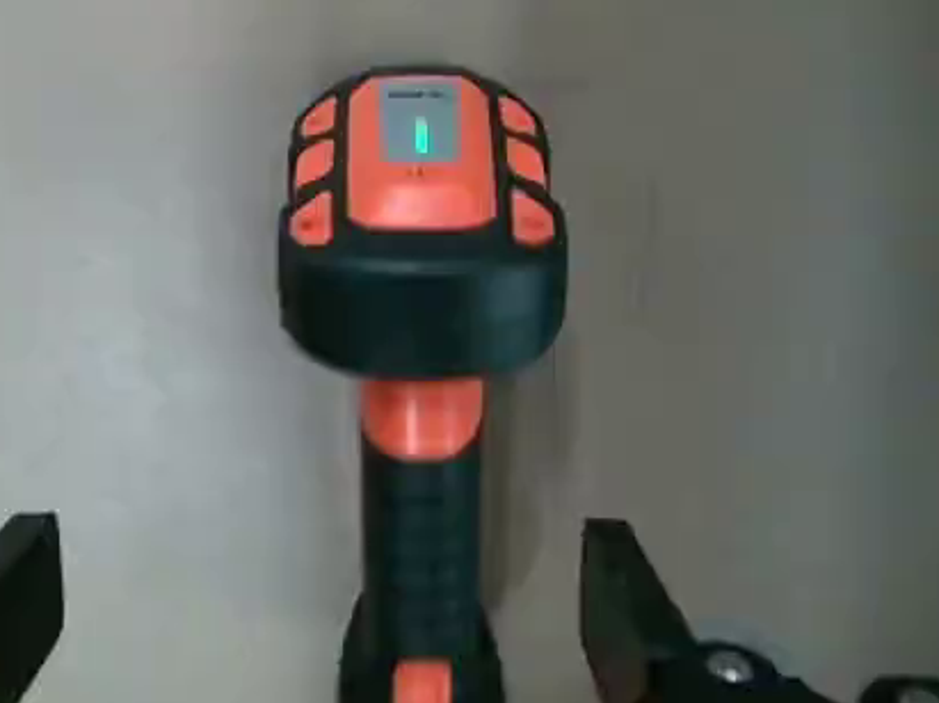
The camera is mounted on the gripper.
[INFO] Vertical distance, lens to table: 276 mm
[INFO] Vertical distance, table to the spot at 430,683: 64 mm
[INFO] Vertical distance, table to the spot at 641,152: 0 mm
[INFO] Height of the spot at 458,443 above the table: 69 mm
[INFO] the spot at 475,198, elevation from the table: 74 mm
